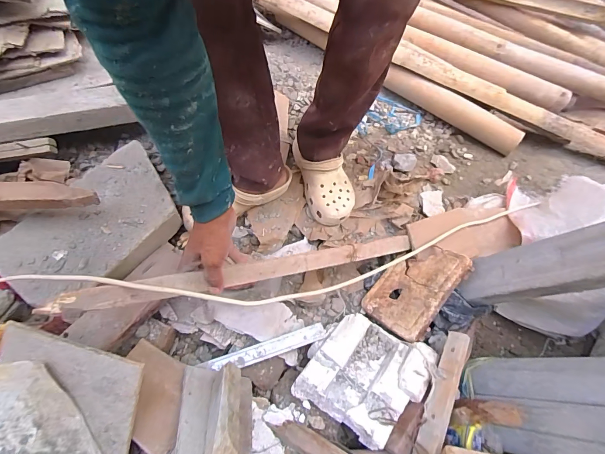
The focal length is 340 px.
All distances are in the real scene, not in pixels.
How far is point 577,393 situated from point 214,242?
48.7 centimetres

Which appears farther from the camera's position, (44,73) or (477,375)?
(44,73)

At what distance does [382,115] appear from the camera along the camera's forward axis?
3.027 ft

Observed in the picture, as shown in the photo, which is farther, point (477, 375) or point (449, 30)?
point (449, 30)

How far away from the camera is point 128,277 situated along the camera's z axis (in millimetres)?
596

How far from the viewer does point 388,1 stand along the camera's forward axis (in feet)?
1.388

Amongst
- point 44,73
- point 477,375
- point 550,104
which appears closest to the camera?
point 477,375

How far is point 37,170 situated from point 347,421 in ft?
2.265

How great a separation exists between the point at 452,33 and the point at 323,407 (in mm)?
1079

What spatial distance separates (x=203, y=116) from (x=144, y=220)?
33.4 cm

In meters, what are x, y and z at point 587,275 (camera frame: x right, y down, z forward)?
(0.360, 0.061, 0.444)

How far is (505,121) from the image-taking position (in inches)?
34.98

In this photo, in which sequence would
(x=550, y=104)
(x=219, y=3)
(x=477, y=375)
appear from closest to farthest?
(x=219, y=3) → (x=477, y=375) → (x=550, y=104)

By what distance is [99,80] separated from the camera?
2.456 feet

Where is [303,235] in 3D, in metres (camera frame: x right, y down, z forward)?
(0.000, 0.019, 0.736)

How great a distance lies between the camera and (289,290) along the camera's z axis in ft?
2.208

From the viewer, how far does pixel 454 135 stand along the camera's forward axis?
3.007 ft

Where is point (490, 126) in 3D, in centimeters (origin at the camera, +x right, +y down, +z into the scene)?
(49.6, -26.8, 90.2)

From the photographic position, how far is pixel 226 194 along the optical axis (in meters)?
0.439

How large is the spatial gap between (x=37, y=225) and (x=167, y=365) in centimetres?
34.7

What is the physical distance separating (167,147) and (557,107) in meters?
1.114

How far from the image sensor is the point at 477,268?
0.606m

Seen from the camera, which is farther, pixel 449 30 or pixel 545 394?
pixel 449 30
